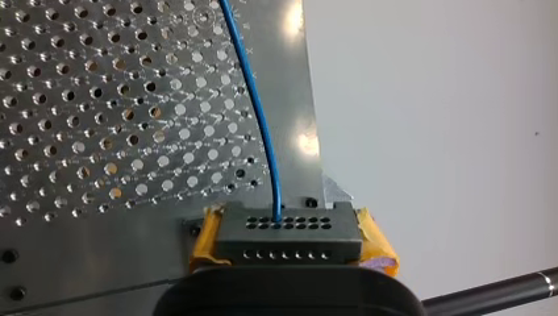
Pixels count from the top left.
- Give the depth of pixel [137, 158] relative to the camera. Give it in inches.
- 12 in
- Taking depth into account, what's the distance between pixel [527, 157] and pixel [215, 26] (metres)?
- 0.35 m
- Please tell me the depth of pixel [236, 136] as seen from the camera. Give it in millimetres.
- 331 mm
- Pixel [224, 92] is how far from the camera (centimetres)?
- 33 cm
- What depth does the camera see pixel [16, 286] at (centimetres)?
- 31 cm
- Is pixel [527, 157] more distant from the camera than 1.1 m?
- No
